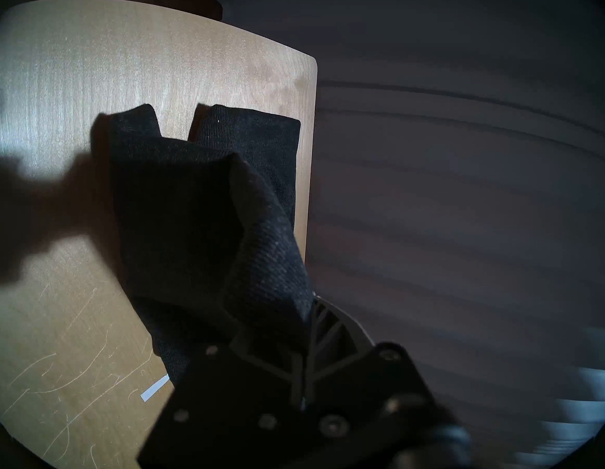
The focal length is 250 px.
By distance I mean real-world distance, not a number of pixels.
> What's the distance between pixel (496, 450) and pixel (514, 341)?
Best guess: 0.946 m.
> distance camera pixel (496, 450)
1.139 m from the camera.
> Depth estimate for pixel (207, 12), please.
Estimated at 0.921 m.
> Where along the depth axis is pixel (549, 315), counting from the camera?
I'd say 0.798 m.
